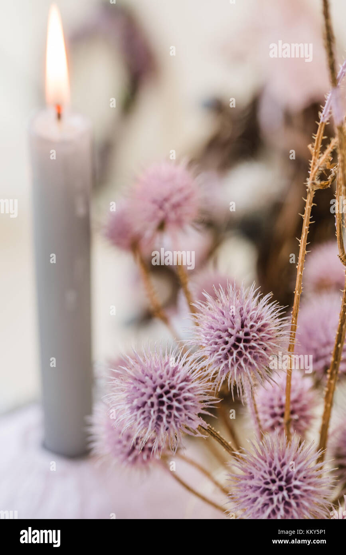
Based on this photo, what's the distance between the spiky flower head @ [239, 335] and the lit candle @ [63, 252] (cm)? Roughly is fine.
11 centimetres
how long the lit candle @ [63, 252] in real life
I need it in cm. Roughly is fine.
19 centimetres
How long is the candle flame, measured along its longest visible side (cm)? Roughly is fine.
4 centimetres
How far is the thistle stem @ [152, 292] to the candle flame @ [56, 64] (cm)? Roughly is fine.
10 centimetres
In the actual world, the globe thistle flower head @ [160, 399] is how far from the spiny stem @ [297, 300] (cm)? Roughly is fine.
5 centimetres
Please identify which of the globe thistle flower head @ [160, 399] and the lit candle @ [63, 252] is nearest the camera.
the globe thistle flower head
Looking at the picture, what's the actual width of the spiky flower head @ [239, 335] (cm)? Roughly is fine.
3 centimetres
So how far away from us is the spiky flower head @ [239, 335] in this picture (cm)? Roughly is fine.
22 centimetres
